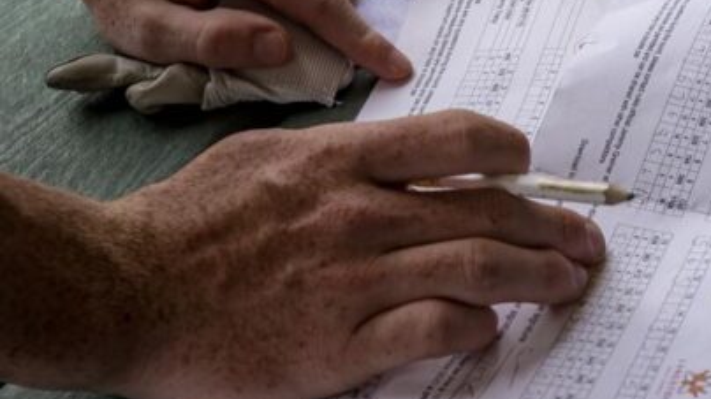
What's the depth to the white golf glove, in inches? Roughly 33.0 inches from the viewpoint.
